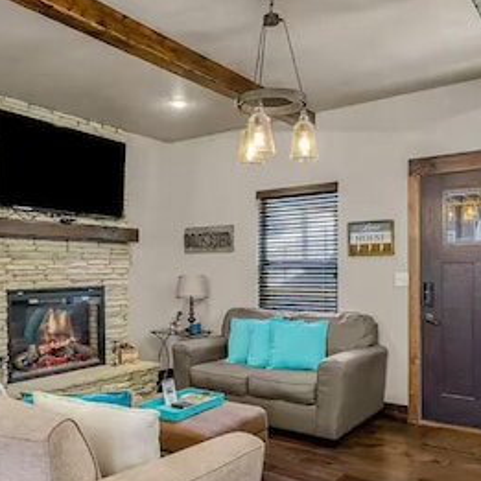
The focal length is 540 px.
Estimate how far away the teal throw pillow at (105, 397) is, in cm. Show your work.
Edges: (70, 395), (133, 395)
Actual size: about 27.2 cm
Apparent size = 133 - 70 = 63 px
Depth = focal length * actual size / apparent size = 540 * 27.2 / 63 = 233.1 cm
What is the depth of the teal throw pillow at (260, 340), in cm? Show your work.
Edges: (263, 319), (257, 368)
Actual size: about 40.9 cm
Apparent size = sqrt((263 - 257)^2 + (368 - 319)^2) = 49 px
Depth = focal length * actual size / apparent size = 540 * 40.9 / 49 = 450.7 cm
